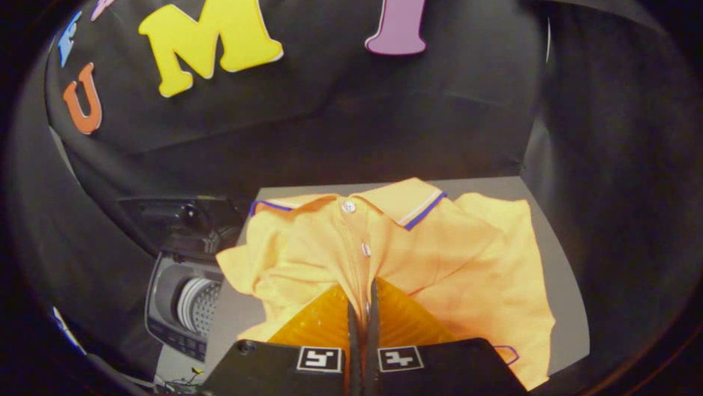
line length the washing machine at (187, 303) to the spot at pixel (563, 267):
74.6 cm
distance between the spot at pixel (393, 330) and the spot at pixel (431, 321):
1.9 cm
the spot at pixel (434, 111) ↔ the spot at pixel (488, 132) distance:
16.1 cm
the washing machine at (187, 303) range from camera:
46.6 cm
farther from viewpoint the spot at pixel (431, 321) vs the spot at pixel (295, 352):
The spot at pixel (431, 321)
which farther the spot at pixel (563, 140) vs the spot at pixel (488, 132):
The spot at pixel (488, 132)
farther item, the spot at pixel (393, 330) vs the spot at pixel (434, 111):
The spot at pixel (434, 111)
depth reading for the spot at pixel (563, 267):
19.5 cm
